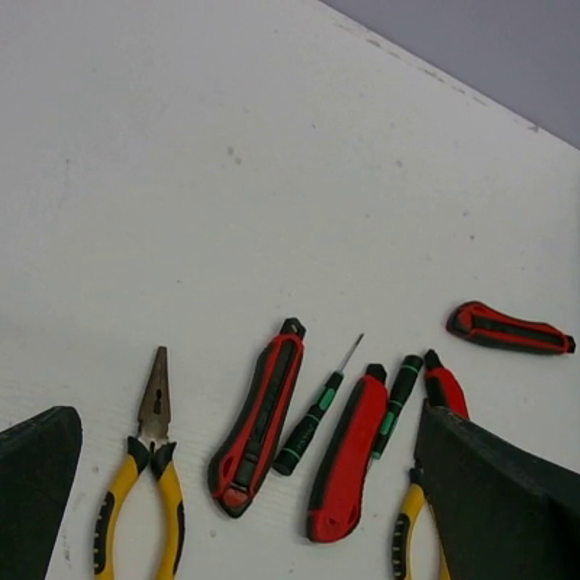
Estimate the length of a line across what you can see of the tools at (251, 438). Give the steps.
Real size ≈ 15.2 cm
Edge pixels: (220, 508), (302, 327)
Size in the image = √((302 - 220)² + (508 - 327)²) = 199 px
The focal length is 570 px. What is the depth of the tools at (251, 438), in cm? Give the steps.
Distance from the camera = focal length · real size / size in the image = 570 · 15.2 / 199 = 43.5 cm
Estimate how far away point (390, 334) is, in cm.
50.0
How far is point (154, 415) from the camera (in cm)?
38.4
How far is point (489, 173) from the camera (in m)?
0.619
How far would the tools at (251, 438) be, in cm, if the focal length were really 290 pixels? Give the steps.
Distance from the camera = focal length · real size / size in the image = 290 · 15.2 / 199 = 22.2 cm
